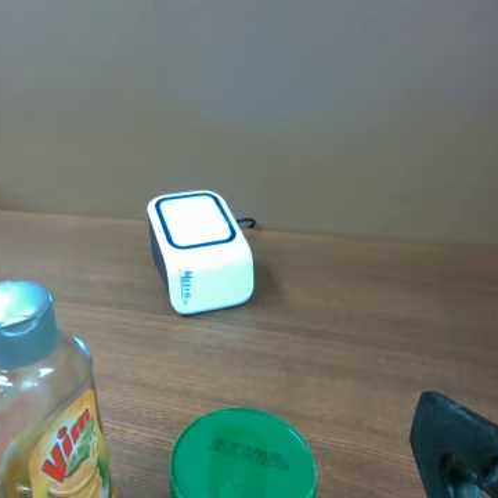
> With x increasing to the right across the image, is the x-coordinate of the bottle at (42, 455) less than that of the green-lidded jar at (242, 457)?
yes
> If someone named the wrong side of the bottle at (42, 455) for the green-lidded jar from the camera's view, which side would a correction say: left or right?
right
